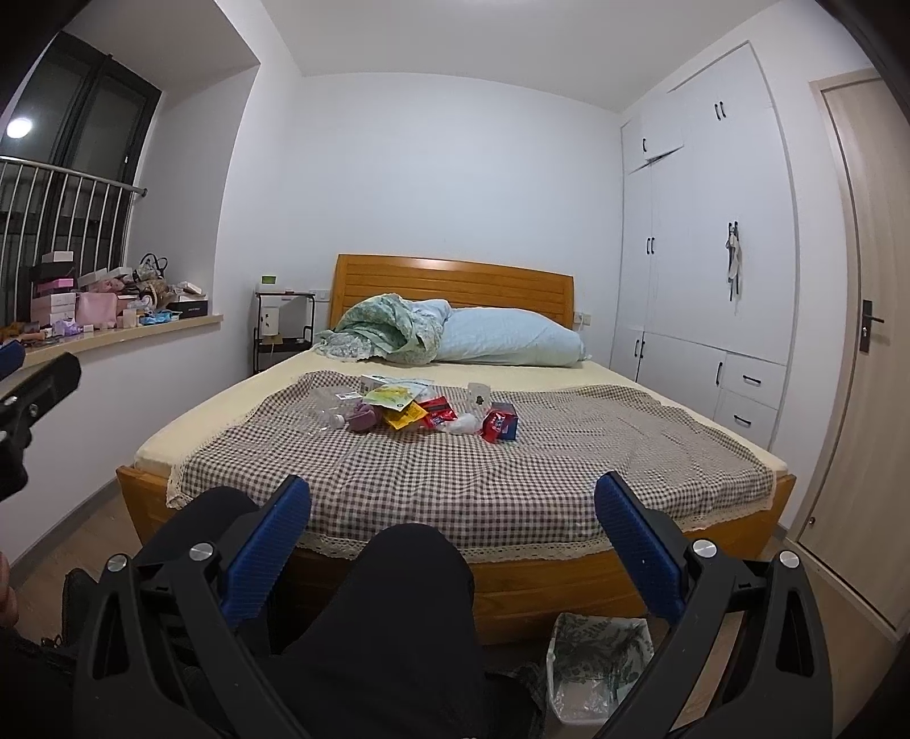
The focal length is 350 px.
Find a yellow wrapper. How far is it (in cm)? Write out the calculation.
Location: (401, 419)
Opposite edges: (385, 420), (426, 411)
Span in the image = √((426 − 385)² + (420 − 411)²) = 42 px
Actual span ≈ 9.4 cm
Distance from the camera = focal length × actual span / span in the image = 350 × 9.4 / 42 = 78.3 cm
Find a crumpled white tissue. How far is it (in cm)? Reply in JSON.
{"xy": [464, 424], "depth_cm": 80.3}
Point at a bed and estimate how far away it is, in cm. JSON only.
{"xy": [512, 603], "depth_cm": 56.4}
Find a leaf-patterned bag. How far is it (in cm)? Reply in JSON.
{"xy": [598, 660], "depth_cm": 54.2}
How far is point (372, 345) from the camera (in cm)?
155.3
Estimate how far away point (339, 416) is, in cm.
76.3
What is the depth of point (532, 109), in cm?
222.5
